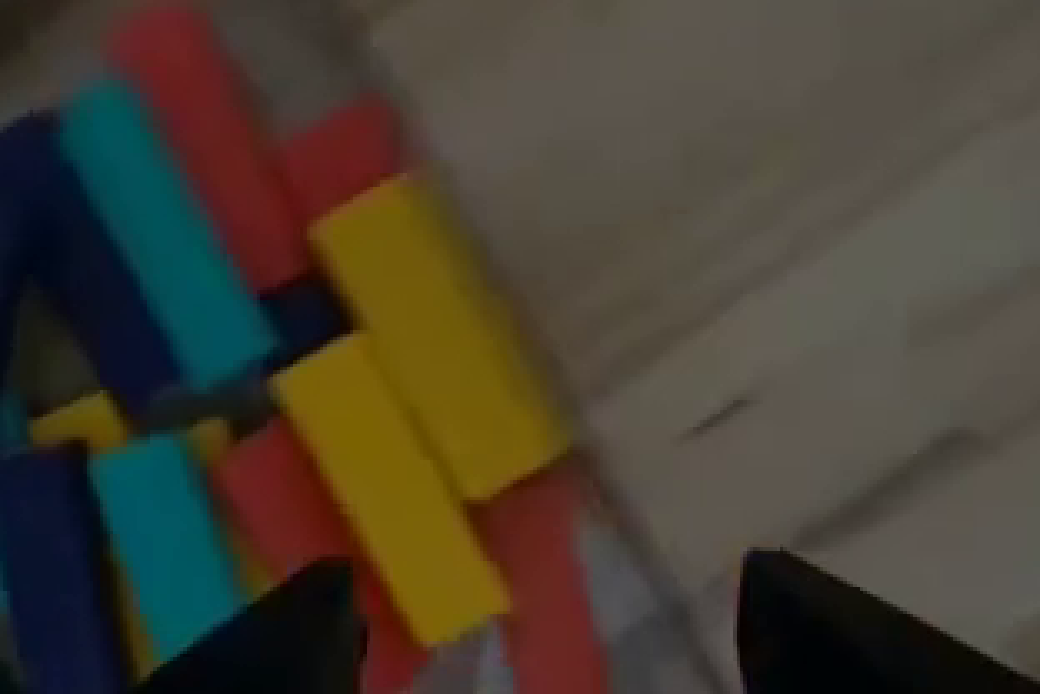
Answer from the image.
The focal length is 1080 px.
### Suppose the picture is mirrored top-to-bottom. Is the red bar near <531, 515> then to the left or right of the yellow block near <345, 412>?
right

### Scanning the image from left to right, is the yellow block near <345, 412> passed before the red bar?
yes

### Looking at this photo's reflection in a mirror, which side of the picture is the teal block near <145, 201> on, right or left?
right

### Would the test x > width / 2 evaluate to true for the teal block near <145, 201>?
no

